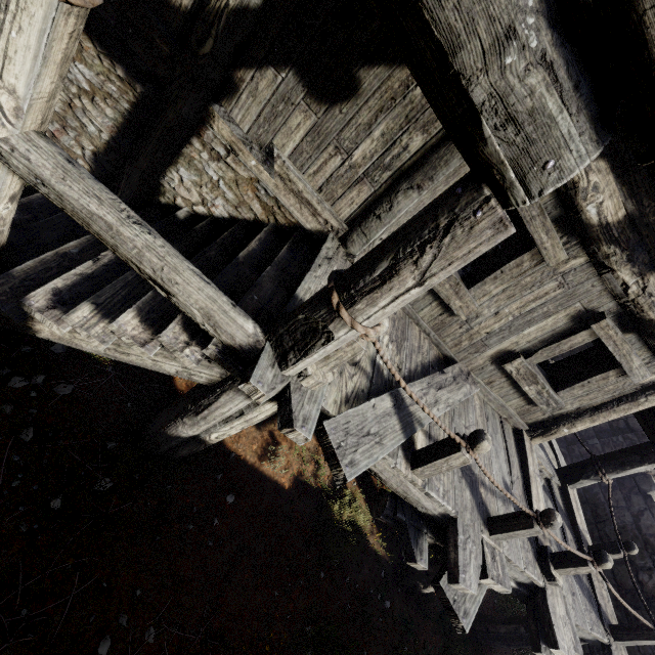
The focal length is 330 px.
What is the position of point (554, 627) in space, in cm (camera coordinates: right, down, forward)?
(271, 359, 392)

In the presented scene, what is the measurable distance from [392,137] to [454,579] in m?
4.43

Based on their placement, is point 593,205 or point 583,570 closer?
point 593,205

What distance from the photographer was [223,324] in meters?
2.42

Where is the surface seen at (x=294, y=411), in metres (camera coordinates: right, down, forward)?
(-0.25, 0.63, 2.46)

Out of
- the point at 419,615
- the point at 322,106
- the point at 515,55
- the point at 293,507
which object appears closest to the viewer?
the point at 515,55

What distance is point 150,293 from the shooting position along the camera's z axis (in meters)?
2.85

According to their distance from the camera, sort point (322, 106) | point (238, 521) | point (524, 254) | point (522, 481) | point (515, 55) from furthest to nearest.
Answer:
point (522, 481) > point (238, 521) > point (524, 254) > point (322, 106) > point (515, 55)

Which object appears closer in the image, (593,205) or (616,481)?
(593,205)

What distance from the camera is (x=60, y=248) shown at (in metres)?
3.14

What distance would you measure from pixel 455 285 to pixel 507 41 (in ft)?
10.7

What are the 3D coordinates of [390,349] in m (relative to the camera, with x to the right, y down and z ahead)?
(0.76, 0.27, 3.95)

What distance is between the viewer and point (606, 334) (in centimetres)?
429

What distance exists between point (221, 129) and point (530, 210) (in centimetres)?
356

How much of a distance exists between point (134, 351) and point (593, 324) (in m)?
5.29

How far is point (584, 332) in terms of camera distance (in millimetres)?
4391

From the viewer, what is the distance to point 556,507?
6.16m

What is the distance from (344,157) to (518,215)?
405 centimetres

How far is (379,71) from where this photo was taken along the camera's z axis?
124 inches

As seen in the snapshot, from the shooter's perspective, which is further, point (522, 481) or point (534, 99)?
point (522, 481)

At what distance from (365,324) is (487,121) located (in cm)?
124

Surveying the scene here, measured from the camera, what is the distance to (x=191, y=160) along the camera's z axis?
392cm

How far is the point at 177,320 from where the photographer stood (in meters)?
2.61
